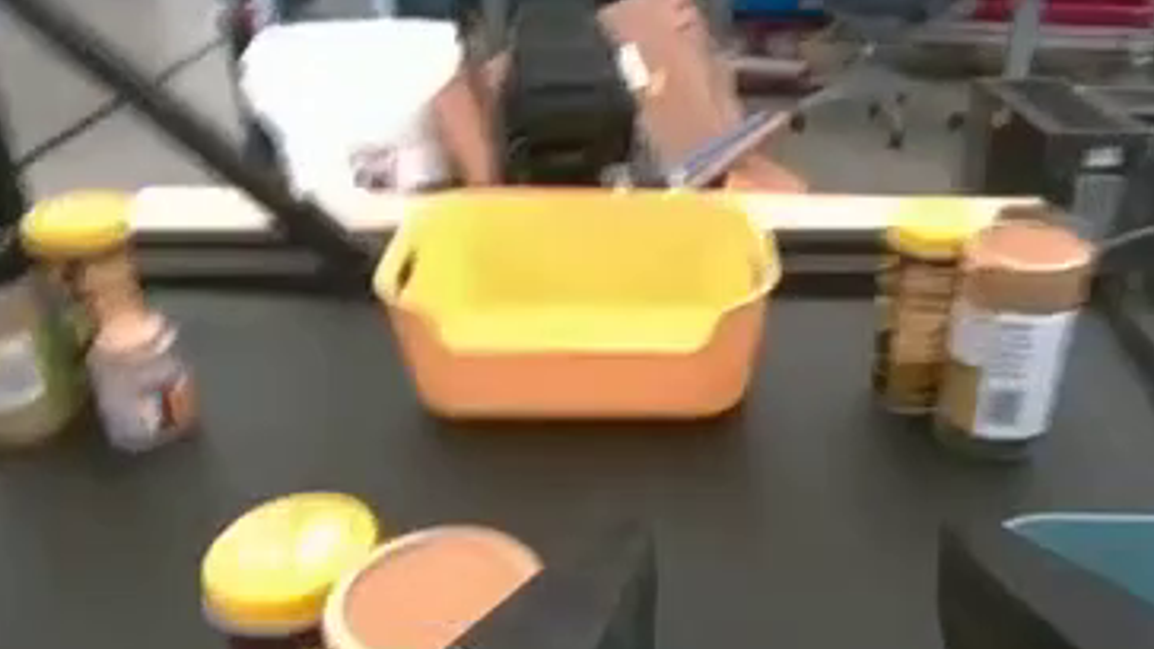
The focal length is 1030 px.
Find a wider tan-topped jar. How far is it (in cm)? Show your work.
Location: (1025, 272)
Opposite edges: (981, 451), (1038, 223)
Span in the image = √((1038 − 981)² + (451 − 223)²) = 235 px
True span ≈ 11.8 cm
Depth = focal length × true span ÷ span in the image = 1030 × 11.8 ÷ 235 = 51.7 cm
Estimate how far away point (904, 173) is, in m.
3.349
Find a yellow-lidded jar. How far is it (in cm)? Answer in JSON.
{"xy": [297, 542], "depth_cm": 30.4}
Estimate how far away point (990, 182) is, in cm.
240.8
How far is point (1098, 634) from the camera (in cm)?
7.8
